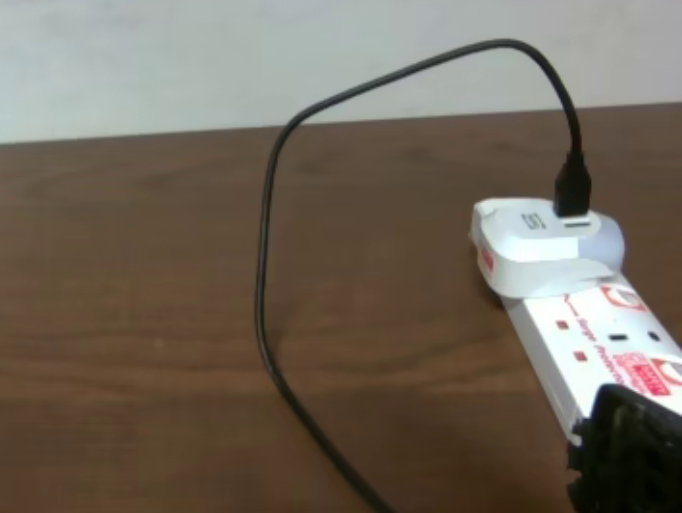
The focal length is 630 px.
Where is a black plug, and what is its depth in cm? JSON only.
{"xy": [573, 188], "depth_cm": 32.6}
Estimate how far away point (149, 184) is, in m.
0.528
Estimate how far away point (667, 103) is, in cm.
58.1
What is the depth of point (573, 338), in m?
0.299
